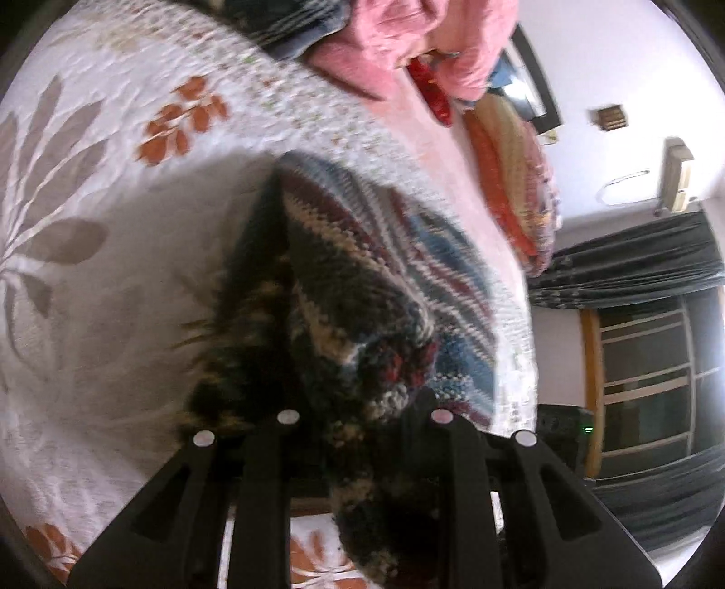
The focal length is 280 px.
Camera-wise, the spot at (566, 266) or the spot at (306, 104), which is closer? Answer in a sentence. -> It looks like the spot at (306, 104) is nearer.
is the spot at (263, 313) closer than 80 mm to the camera
Answer yes or no. -> no
What depth does the camera see the spot at (279, 238) at (millimeters)? Tell me briefly. -> Roughly 178 mm from the viewpoint.
Give me the depth of the spot at (384, 421). Give it in millimeters. Tell me briefly. -> Maybe 77 mm.
The spot at (156, 380): more than 240 mm from the lens or not? Answer yes or no. -> no
Tell me the distance from the viewpoint to the spot at (245, 287). Give it in millimeters. Tell me briefly. -> 160 mm.
I'd like to know the distance between the spot at (245, 287) and the spot at (384, 421). Give it in millimeters. Tell me briefly. -> Roughly 122 mm.
